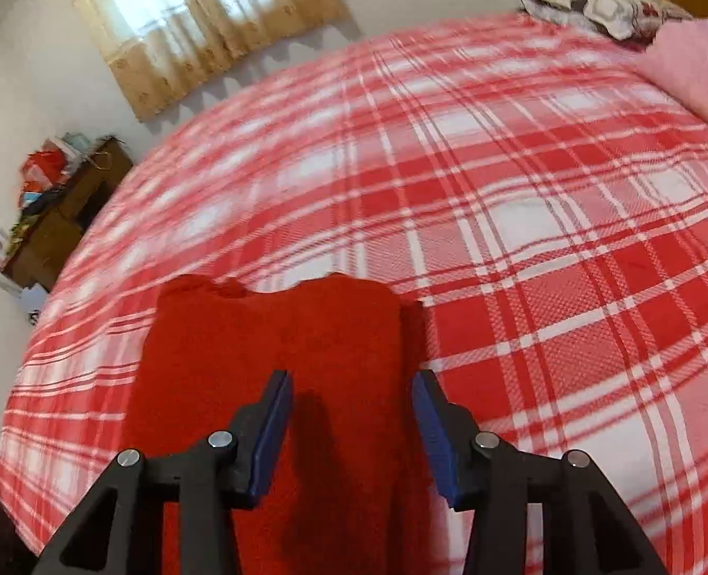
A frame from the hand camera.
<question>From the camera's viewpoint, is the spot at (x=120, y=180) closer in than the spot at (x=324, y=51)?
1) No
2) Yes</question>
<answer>1</answer>
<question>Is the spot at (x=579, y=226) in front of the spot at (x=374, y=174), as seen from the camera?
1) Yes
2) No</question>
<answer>1</answer>
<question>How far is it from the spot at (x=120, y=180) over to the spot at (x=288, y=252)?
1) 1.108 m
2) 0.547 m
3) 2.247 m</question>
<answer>3</answer>
